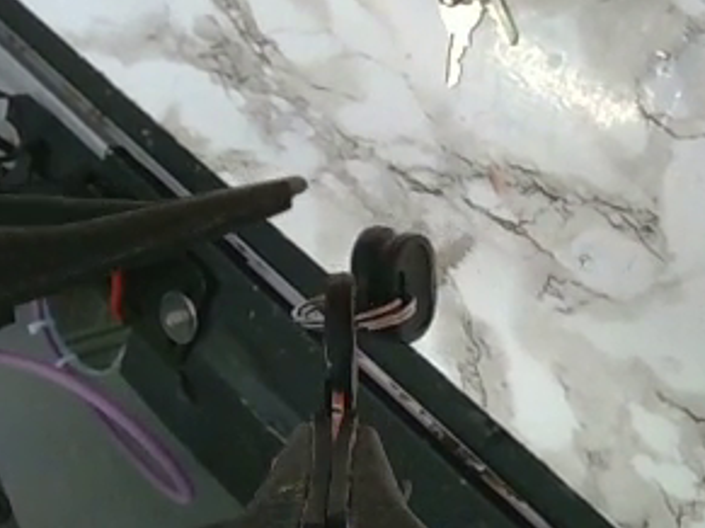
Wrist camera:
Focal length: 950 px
Question: Estimate the camera's range to pixel (100, 255).
Options: 9 in | 2 in | 3 in | 6 in
Answer: 6 in

Question: Estimate the camera's range to pixel (534, 323).
Options: 5 in | 15 in | 28 in | 8 in
Answer: 15 in

Question: Estimate the camera's range to pixel (119, 519).
Options: 25 in | 16 in
Answer: 25 in

Question: Estimate the camera's range to pixel (391, 134).
Options: 36 in | 11 in | 24 in | 16 in
Answer: 16 in

Question: Estimate the camera's range to pixel (267, 461).
Options: 11 in | 38 in | 20 in
Answer: 20 in

Question: Estimate the camera's range to pixel (539, 274).
Options: 15 in | 24 in | 39 in | 9 in
Answer: 15 in

Question: How far from pixel (539, 274) is pixel (267, 461)?
Options: 8 in | 5 in | 14 in
Answer: 8 in

Question: For this image, determine the depth of pixel (124, 325).
Options: 13 in | 23 in
Answer: 23 in

